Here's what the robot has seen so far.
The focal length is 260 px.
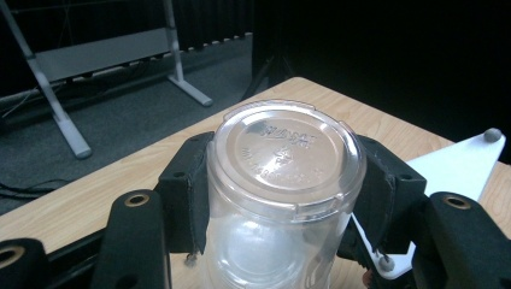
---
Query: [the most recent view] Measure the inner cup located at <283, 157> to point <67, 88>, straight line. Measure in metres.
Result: Roughly 2.055 m.
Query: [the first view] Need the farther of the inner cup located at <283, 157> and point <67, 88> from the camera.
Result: Point <67, 88> is further.
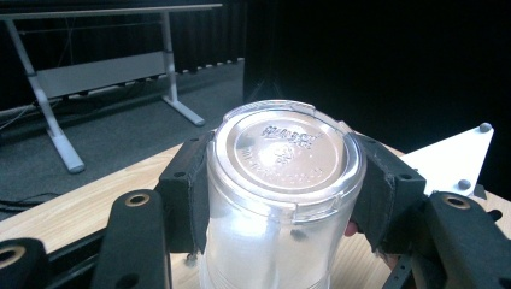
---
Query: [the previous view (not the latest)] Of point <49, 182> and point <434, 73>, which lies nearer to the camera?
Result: Going with point <434, 73>.
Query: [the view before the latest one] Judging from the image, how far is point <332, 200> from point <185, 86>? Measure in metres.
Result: They're about 1.789 m apart.
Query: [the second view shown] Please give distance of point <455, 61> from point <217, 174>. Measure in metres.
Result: Roughly 1.054 m.
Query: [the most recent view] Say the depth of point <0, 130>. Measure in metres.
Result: It's about 1.483 m away.
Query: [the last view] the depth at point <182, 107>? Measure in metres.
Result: 1.813 m.
